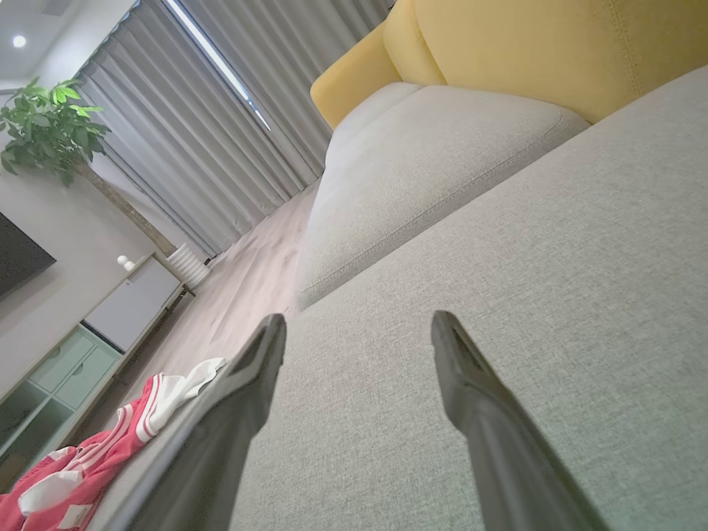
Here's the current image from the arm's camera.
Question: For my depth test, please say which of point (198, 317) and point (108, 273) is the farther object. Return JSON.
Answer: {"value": "point (108, 273)"}

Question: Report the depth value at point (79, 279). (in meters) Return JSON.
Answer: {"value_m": 2.64}

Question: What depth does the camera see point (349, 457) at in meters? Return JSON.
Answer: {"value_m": 0.22}

